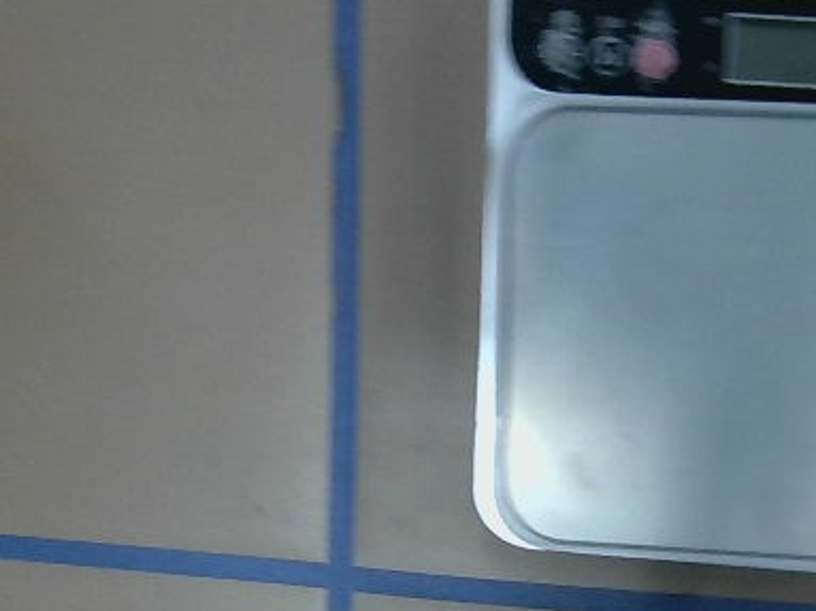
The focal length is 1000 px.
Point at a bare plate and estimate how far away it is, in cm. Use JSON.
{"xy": [714, 328], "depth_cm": 33.4}
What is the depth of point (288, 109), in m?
0.35
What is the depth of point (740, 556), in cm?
34.4
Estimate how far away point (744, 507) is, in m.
0.34
